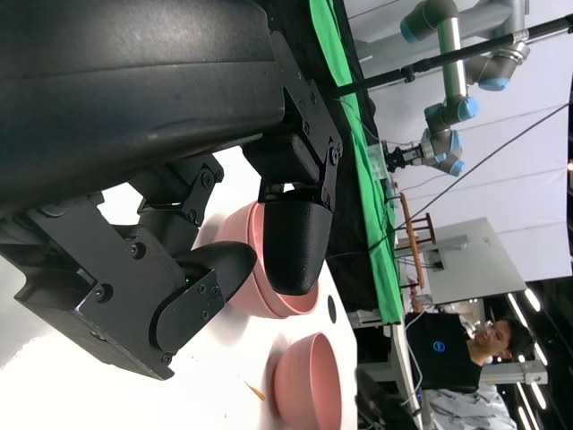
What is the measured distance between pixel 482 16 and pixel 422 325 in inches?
70.30

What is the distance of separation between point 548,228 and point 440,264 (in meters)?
1.32

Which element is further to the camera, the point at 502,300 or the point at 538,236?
the point at 502,300

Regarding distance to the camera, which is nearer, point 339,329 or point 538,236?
point 339,329

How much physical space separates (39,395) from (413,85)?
2.41m

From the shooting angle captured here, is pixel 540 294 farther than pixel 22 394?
Yes

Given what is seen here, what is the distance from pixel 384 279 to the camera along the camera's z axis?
4.011 ft

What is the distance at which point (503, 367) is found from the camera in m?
2.53

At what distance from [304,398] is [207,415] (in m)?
0.12

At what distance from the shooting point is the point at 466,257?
1.78m

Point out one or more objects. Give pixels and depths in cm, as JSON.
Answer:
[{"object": "person", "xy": [457, 349], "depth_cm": 181.2}]

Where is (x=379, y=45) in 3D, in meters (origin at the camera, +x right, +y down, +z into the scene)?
(0.522, -1.012, 2.100)

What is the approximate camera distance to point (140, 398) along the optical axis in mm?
231

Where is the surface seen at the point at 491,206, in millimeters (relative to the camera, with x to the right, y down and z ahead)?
(1434, -62, 2534)

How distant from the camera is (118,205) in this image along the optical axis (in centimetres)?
25.1

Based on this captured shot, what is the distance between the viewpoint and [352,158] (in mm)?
1030

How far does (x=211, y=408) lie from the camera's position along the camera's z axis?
0.30 metres

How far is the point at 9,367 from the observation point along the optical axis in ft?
0.54
